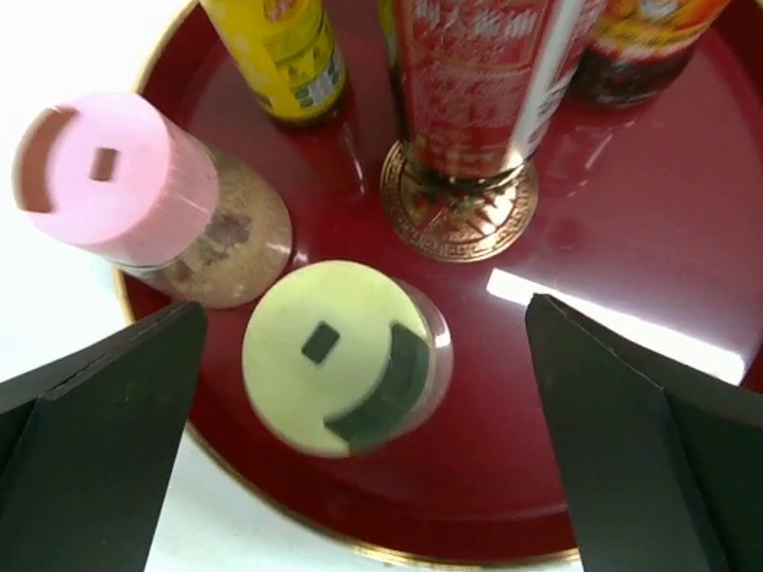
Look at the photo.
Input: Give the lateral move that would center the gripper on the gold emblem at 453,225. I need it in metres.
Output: In the left-right direction, the gold emblem at 453,225 is displaced from the claw by 0.037 metres right.
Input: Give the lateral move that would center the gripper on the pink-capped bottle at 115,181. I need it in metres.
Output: In the left-right direction, the pink-capped bottle at 115,181 is displaced from the claw by 0.068 metres left.
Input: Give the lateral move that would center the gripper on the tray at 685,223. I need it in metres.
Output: In the left-right direction, the tray at 685,223 is displaced from the claw by 0.136 metres right.
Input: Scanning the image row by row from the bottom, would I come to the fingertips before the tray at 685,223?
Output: Yes.
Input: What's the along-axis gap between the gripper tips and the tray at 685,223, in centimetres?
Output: The axial distance from the jaws to the tray at 685,223 is 8.0 centimetres.
